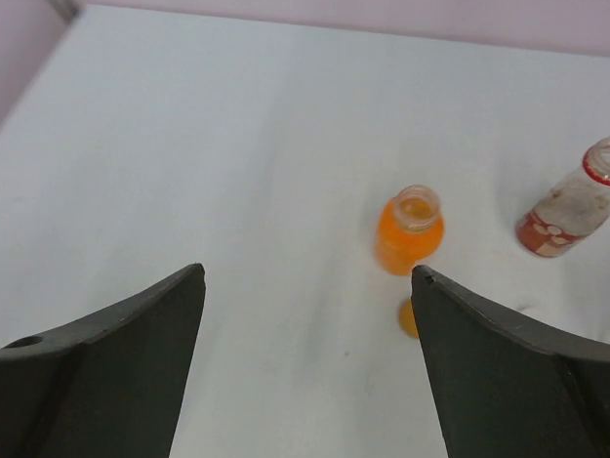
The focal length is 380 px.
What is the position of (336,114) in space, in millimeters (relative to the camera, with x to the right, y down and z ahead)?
(42, -153, 511)

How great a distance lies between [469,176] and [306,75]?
26.7 centimetres

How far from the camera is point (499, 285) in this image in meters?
0.394

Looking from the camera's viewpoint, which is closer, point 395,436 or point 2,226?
point 395,436

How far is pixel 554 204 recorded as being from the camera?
0.333 metres

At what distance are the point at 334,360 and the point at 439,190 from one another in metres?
0.229

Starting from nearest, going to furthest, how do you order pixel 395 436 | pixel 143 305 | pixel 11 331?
pixel 143 305, pixel 395 436, pixel 11 331

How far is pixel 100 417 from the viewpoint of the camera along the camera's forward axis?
0.251 ft

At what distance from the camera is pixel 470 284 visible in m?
0.398

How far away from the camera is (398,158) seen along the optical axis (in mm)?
472

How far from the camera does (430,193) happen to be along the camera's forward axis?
32.4 centimetres

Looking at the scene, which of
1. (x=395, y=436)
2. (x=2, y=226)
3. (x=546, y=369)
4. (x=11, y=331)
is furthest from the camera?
(x=2, y=226)

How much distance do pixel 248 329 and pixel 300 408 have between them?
3.77 inches

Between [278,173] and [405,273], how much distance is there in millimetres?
201

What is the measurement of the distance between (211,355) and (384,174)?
287 millimetres

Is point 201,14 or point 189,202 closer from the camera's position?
point 189,202

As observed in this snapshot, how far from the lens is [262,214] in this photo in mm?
463

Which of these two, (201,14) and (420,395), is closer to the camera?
(420,395)

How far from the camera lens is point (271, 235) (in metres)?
0.450

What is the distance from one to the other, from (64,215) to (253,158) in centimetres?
25.7

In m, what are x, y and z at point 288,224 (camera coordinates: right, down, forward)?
(-0.020, -0.006, 0.453)

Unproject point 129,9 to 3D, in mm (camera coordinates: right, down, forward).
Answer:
(-303, -379, 656)

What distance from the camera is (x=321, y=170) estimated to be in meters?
0.478
